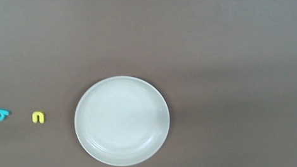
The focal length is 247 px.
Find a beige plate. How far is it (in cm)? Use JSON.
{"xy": [122, 121], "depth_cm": 53.3}
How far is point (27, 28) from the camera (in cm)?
47.8
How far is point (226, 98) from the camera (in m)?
0.533
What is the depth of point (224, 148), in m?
0.564
